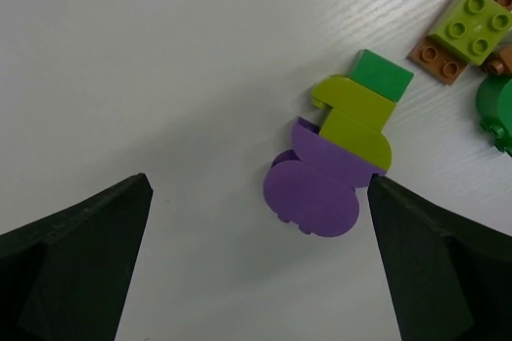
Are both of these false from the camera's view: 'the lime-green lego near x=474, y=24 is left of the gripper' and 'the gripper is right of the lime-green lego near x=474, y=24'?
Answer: yes
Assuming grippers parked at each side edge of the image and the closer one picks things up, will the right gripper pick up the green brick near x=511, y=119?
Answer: yes
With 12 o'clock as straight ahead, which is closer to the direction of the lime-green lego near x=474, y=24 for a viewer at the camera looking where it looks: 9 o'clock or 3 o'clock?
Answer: 3 o'clock
